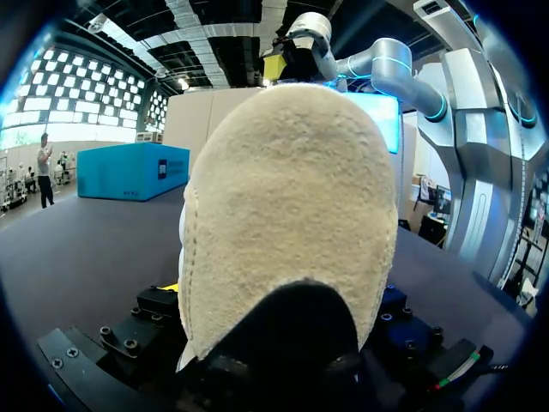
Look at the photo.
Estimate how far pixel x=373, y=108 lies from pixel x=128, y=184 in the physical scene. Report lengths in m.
2.12
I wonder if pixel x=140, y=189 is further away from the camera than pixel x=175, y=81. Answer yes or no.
no
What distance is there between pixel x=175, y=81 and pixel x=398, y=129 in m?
6.66
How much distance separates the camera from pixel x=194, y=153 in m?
2.28
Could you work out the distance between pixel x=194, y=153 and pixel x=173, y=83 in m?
4.86
